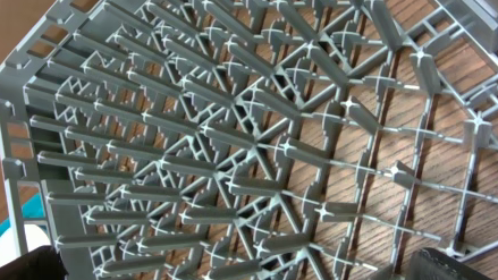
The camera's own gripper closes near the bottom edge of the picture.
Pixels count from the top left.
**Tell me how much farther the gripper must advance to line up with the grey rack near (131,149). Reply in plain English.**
The approach depth from the fingertips to the grey rack near (131,149) is about 0.263 m.

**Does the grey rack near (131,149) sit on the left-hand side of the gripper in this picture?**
Yep

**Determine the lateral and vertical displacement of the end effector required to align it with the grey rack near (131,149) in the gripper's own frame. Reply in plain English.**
The sideways and vertical offset from the gripper's axis to the grey rack near (131,149) is 0.108 m left and 0.101 m down.

